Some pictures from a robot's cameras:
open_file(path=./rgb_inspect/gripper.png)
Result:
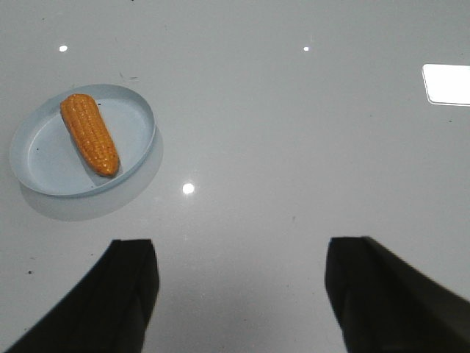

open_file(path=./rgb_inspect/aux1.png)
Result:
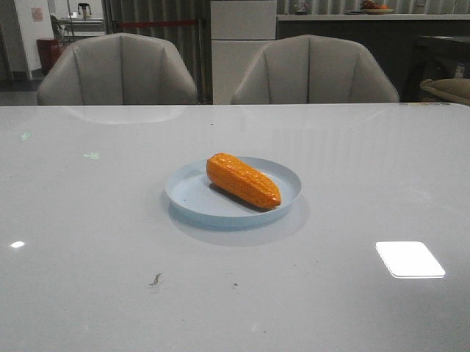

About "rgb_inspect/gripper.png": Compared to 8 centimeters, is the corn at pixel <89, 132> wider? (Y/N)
N

